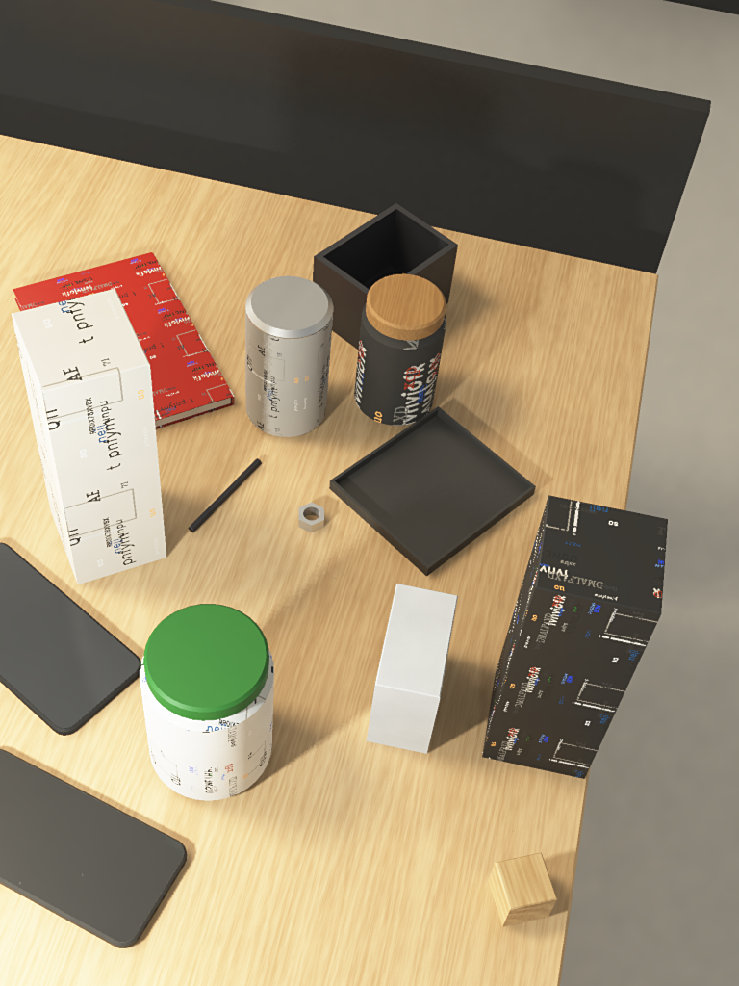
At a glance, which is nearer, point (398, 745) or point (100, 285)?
point (398, 745)

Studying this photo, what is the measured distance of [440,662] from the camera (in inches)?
33.25

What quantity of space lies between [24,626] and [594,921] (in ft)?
3.052

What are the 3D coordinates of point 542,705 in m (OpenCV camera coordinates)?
(0.109, 0.134, 0.824)

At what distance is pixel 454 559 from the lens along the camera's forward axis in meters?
0.993

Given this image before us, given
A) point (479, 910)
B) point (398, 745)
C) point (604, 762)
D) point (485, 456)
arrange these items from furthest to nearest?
1. point (604, 762)
2. point (485, 456)
3. point (398, 745)
4. point (479, 910)

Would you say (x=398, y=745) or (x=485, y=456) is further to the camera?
(x=485, y=456)

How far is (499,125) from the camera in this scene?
1252 millimetres

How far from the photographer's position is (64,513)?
88.5 cm

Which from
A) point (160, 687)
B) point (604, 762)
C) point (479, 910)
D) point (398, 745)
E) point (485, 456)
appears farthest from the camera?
point (604, 762)

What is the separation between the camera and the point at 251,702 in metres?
0.782

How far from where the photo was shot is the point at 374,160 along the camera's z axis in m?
1.317

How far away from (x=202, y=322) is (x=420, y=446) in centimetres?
22.8

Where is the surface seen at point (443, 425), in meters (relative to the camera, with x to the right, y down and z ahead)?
(0.061, -0.056, 1.072)

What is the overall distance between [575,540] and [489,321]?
0.443 meters

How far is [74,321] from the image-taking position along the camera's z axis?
82.6cm

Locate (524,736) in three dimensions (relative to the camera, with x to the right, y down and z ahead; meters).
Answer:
(0.103, 0.160, 0.859)

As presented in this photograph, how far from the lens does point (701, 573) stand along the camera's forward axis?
189.9 cm

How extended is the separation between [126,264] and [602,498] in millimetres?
463

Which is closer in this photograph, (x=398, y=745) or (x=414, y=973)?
(x=414, y=973)

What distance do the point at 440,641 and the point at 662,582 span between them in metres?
0.175

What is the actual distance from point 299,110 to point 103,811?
0.745 meters

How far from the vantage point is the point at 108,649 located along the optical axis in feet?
2.999
